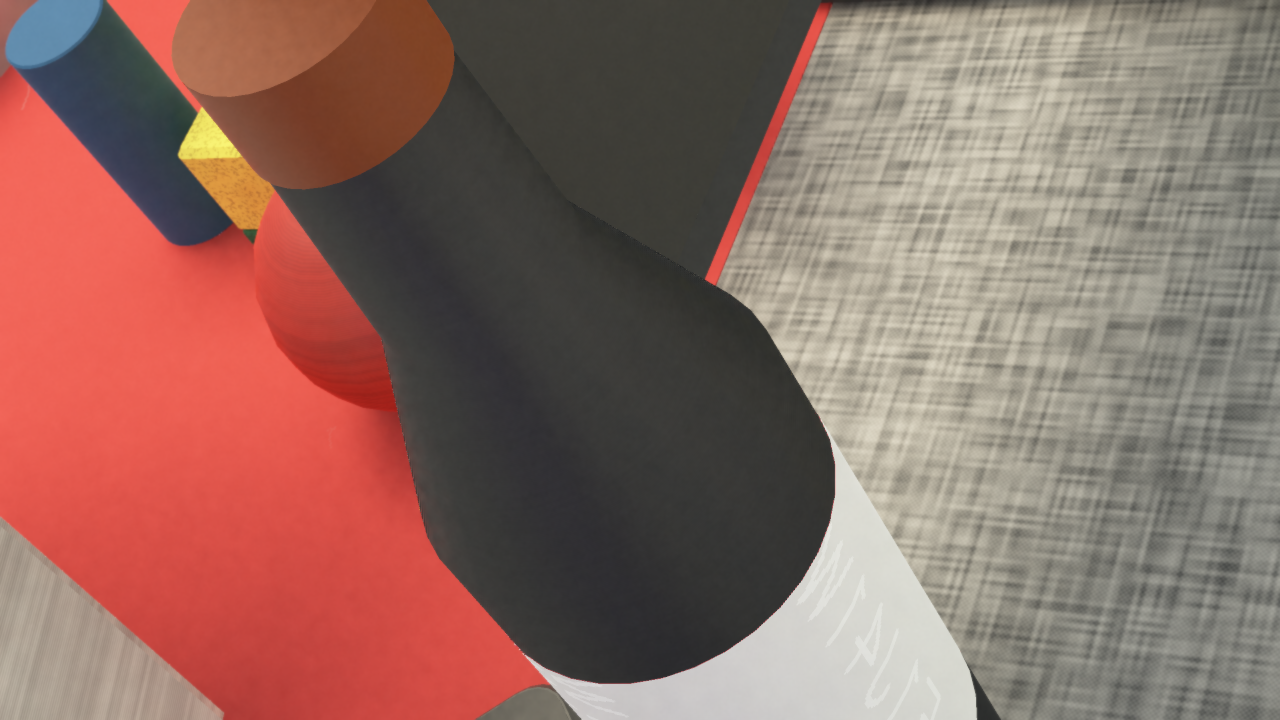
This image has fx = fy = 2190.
The cylinder at (117, 109) lies at a distance from the bottle at (574, 395) of about 327 mm.
The nearer to the camera, of the bottle at (574, 395) and the cylinder at (117, 109), is the bottle.
Along the camera's viewing axis, the spot at pixel (1179, 193) is 493 mm out.
From where the picture was taken, the spot at pixel (943, 684) is about 373 mm away.
Of the spot at pixel (412, 231) and the spot at pixel (819, 28), the one farther from the camera is the spot at pixel (819, 28).
